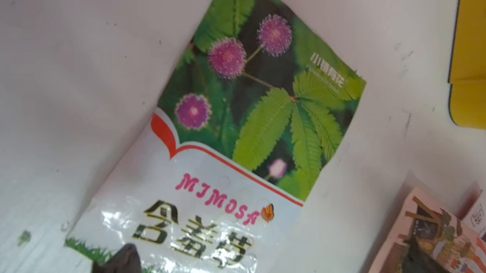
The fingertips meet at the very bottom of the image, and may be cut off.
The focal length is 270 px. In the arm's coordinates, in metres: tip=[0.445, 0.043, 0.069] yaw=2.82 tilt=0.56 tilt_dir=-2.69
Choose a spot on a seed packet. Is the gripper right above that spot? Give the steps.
Seed packet: pixel (203, 194)
Where the gripper would land: (226, 200)
Error right in the image ≈ -0.012 m
Error up in the image ≈ 0.004 m
Image right, in the arm's axes = (cos(yaw), sin(yaw)) = (cos(2.82), sin(2.82)) = (-0.949, 0.316)
Image up, in the arm's axes = (-sin(yaw), cos(yaw)) = (-0.316, -0.949)
Move = error right × image right + error up × image up = -0.012 × (-0.949, 0.316) + 0.004 × (-0.316, -0.949) = (0.010, -0.008) m
Target = tip + move = (0.445, 0.043) + (0.010, -0.008) = (0.455, 0.035) m
Length of the move = √(0.010² + (-0.008)²) = 0.013 m
Lined up (within 0.02 m)? 0.013 < 0.02, so yes
